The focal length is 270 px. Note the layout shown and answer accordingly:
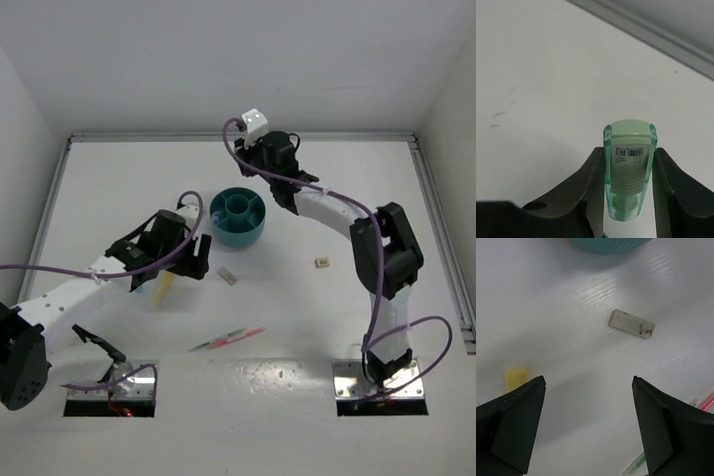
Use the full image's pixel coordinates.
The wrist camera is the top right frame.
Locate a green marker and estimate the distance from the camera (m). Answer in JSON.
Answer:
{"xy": [630, 143], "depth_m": 0.130}

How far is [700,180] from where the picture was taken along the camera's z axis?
32.1cm

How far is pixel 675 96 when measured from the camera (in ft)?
1.232

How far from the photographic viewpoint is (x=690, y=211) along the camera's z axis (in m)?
0.062

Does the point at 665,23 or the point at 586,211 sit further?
the point at 665,23

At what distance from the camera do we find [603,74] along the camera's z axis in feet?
1.302

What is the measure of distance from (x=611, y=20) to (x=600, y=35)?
0.040 meters

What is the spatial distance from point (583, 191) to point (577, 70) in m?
0.327

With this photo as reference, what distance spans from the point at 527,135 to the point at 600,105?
101mm

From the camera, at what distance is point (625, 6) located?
0.470 meters

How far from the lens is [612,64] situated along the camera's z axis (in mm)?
404

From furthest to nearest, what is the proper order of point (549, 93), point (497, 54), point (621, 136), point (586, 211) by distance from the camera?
point (497, 54), point (549, 93), point (621, 136), point (586, 211)

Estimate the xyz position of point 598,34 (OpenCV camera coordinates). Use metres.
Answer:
(0.006, -0.133, 0.430)

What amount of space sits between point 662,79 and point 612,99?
0.265 ft

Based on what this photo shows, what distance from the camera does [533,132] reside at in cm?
36.2

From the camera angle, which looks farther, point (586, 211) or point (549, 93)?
point (549, 93)

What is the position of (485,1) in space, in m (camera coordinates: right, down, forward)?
(-0.178, -0.194, 0.469)

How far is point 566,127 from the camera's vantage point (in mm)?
363
